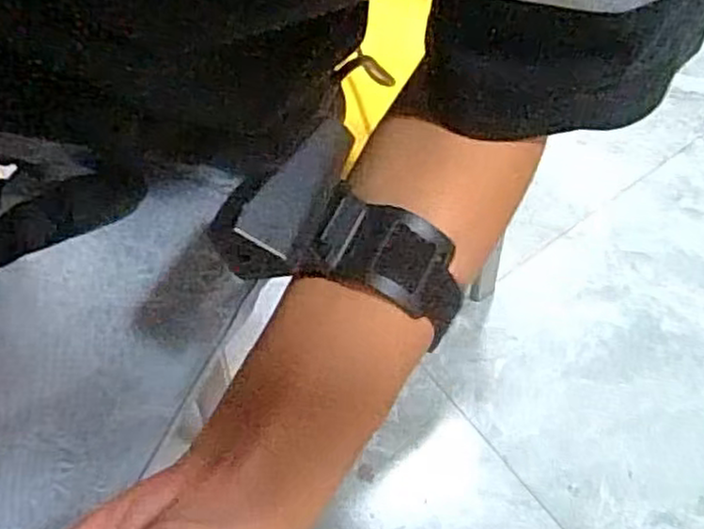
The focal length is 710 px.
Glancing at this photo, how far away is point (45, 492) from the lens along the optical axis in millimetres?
354

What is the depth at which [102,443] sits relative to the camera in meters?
0.368

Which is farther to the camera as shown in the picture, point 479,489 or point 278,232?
point 479,489

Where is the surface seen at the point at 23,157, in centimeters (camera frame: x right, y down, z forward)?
(-17.2, -5.5, 39.7)

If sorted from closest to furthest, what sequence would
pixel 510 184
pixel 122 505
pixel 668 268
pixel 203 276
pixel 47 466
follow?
pixel 122 505 → pixel 510 184 → pixel 47 466 → pixel 203 276 → pixel 668 268

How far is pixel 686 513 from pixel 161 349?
0.676m

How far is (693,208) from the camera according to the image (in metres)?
1.006

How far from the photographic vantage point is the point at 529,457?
2.677ft

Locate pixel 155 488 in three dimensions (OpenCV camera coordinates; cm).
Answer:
(-6.8, 7.9, 25.2)

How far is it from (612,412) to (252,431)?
69.6 centimetres

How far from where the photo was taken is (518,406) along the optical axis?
84.6 cm

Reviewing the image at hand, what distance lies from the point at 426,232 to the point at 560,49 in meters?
0.087

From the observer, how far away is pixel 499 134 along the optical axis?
0.956 feet

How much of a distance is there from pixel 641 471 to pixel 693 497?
0.067 m

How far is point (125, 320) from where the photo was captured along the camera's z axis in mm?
377

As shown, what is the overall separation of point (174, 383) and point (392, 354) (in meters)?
0.166

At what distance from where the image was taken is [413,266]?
0.909 ft

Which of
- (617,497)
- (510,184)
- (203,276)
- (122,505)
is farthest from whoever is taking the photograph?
(617,497)

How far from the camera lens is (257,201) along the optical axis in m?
0.268

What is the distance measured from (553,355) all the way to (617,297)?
13.3 centimetres

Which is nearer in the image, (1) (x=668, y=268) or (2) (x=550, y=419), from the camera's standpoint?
(2) (x=550, y=419)

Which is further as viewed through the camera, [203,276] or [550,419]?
[550,419]

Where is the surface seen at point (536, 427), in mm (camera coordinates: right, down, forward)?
(227, 200, 833)
